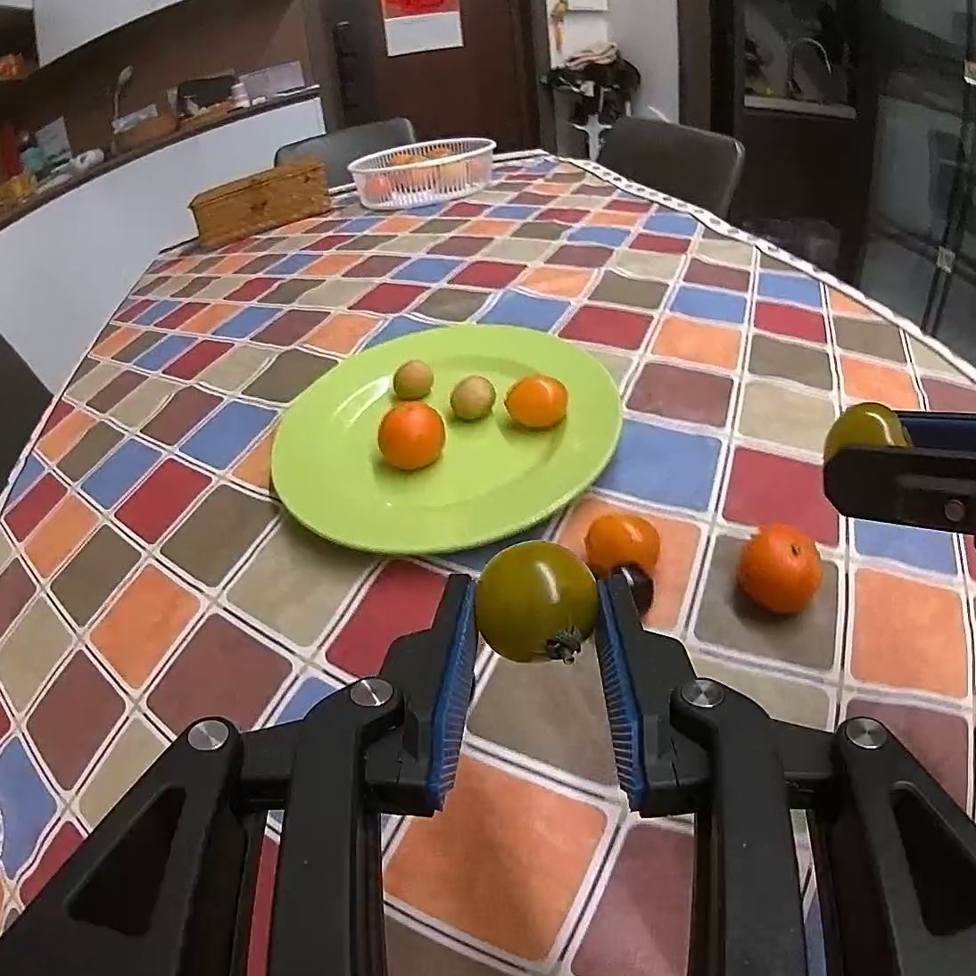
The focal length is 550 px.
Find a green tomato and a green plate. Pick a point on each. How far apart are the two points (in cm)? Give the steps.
Green tomato: at (539, 600), depth ≈ 10.8 cm
Green plate: at (363, 506), depth ≈ 28.7 cm
Gap in the image plane ≈ 9.4 cm
Depth gap = 28.7 − 10.8 = 17.9 cm
Straight-line distance = √(gap in the image plane² + depth gap²) = √(9.4² + 17.9²) = 20.2 cm
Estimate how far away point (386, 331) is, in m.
0.46
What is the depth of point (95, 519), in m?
0.31
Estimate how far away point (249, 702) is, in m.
0.21
